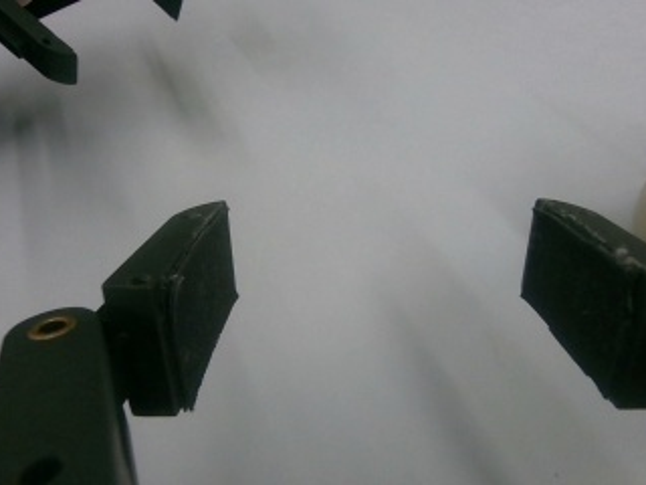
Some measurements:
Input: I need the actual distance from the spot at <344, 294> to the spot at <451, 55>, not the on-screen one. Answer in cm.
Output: 17.5 cm
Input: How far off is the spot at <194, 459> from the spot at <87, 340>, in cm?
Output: 12.3 cm
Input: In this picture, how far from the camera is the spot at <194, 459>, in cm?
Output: 17.0 cm
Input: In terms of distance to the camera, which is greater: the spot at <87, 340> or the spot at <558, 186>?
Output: The spot at <558, 186>
